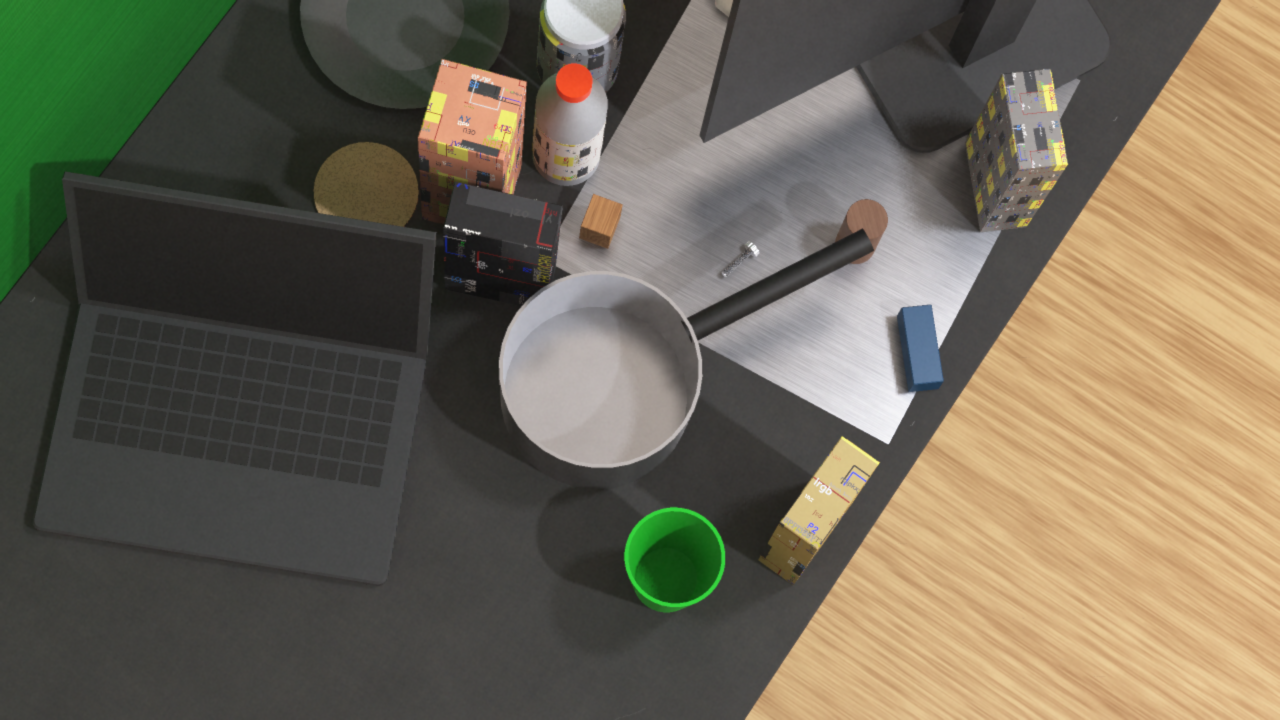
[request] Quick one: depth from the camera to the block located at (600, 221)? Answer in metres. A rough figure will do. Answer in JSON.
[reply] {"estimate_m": 2.3}
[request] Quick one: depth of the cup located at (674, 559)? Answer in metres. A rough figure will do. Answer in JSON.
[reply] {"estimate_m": 2.3}
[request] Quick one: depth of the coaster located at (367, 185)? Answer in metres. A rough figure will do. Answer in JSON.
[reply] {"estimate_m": 2.4}
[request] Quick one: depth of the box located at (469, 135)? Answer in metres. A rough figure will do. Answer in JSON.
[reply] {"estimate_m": 2.2}
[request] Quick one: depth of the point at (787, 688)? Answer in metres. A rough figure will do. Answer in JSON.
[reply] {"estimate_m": 3.2}
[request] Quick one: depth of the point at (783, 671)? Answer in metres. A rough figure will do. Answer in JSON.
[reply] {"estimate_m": 3.2}
